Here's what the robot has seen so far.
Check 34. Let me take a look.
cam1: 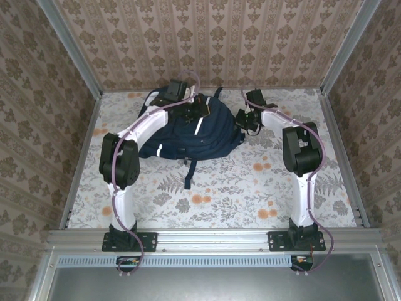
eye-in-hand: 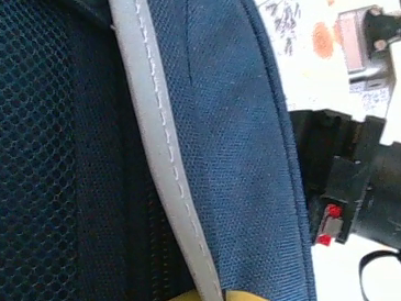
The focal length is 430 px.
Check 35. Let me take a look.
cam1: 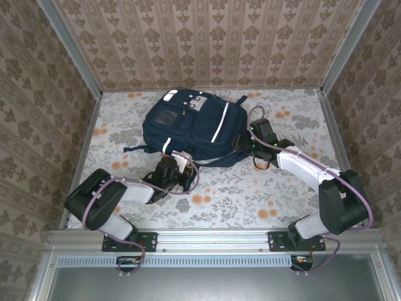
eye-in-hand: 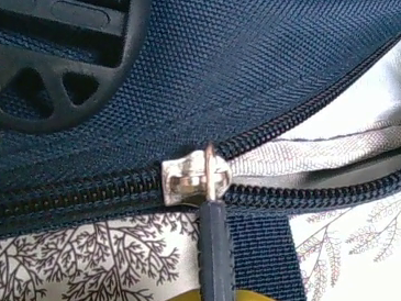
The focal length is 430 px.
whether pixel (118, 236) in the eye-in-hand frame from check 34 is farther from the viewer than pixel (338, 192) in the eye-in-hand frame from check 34 no
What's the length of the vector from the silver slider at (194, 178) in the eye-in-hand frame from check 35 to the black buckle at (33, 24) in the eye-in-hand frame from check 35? 4.0 cm
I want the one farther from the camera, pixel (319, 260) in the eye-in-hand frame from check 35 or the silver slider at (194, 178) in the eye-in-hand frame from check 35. pixel (319, 260) in the eye-in-hand frame from check 35
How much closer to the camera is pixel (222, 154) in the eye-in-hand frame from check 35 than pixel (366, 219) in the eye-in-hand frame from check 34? 12.2 cm
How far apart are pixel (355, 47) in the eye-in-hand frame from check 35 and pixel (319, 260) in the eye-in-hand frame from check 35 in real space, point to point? 6.3 cm
